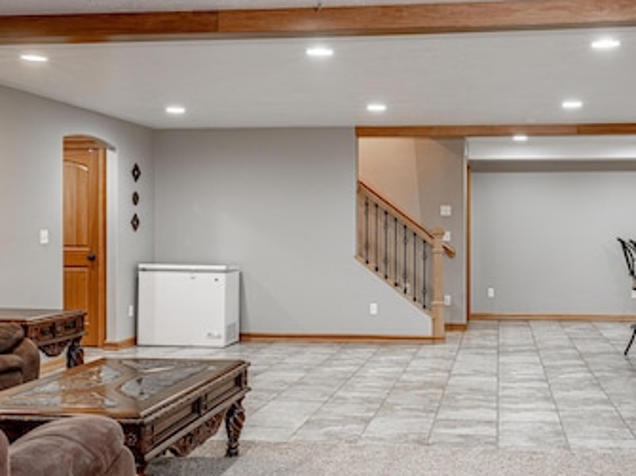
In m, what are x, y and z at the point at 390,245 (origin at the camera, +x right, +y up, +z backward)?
(0.84, -0.09, -10.01)

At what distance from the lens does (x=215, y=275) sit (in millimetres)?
9138

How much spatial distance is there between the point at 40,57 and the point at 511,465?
3.99 meters

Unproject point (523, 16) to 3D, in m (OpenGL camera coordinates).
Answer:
(1.02, 1.10, -4.31)

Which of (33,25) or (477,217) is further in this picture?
(477,217)

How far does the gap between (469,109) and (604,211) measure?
464 cm

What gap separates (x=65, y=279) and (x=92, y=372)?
508 centimetres

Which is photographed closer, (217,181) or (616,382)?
(616,382)

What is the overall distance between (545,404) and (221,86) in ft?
11.5

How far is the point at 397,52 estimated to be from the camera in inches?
224

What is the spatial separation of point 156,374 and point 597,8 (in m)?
2.77

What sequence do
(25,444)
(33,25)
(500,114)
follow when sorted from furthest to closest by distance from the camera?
(500,114), (33,25), (25,444)

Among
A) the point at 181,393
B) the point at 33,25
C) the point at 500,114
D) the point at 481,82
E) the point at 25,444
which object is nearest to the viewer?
the point at 25,444

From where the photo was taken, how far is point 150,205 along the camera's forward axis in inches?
385

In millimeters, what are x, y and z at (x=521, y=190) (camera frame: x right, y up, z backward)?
(2842, 661, -12099)

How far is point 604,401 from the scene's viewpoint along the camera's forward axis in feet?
19.6

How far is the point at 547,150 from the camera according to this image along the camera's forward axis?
1166cm

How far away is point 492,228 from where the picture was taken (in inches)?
479

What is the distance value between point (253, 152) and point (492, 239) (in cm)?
414

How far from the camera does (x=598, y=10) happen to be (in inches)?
168

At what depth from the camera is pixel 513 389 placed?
6486 millimetres

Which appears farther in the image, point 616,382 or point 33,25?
point 616,382

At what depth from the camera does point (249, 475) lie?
412 cm
